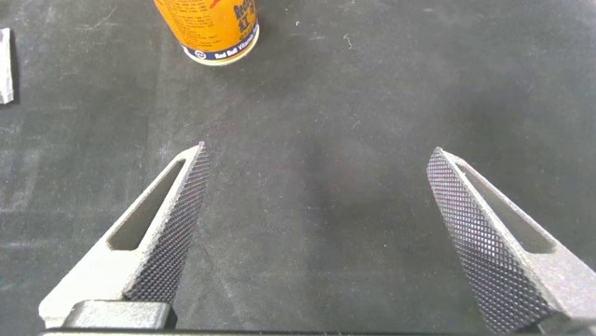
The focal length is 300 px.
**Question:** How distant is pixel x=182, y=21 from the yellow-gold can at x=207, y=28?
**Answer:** 16 mm

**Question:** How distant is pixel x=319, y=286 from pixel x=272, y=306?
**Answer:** 31 mm

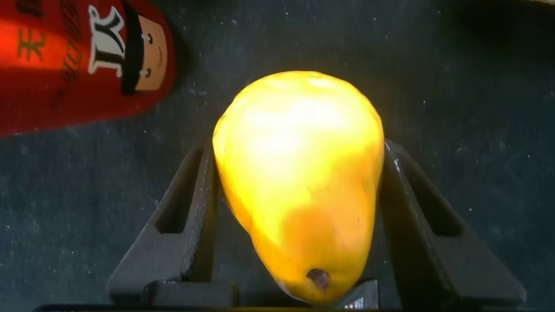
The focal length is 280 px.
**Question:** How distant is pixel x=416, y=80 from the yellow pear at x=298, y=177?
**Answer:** 82 mm

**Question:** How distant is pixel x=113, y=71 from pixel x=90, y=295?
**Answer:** 152 mm

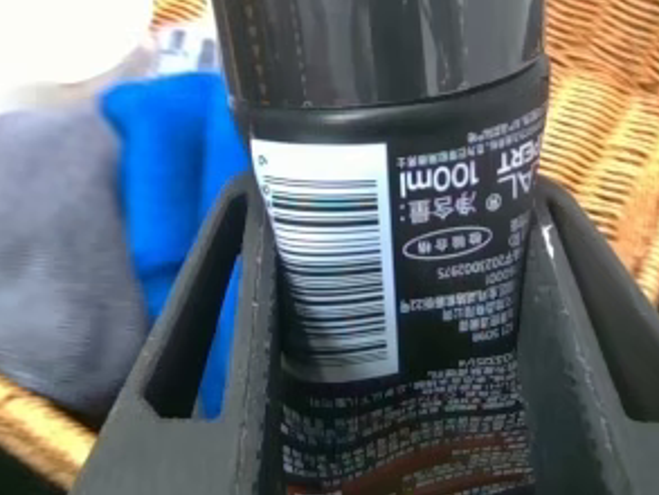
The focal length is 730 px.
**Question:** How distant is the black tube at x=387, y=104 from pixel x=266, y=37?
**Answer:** 17 mm

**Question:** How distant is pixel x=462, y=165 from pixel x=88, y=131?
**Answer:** 172 mm

